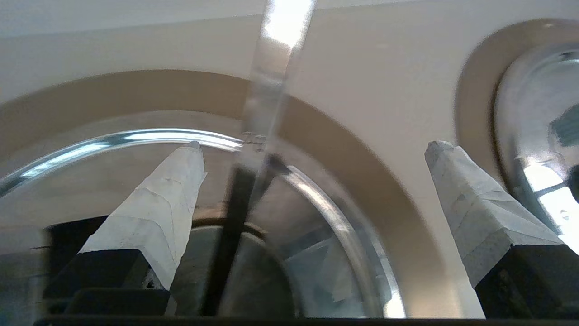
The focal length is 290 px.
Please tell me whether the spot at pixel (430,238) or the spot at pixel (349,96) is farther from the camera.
the spot at pixel (349,96)

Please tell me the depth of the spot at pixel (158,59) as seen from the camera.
approximately 7.9 inches

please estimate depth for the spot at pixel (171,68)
approximately 7.8 inches

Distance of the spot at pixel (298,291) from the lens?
approximately 6.3 inches

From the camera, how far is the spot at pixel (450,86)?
approximately 9.2 inches

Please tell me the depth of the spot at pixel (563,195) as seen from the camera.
approximately 8.1 inches

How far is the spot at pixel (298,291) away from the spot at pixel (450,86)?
approximately 7.7 inches

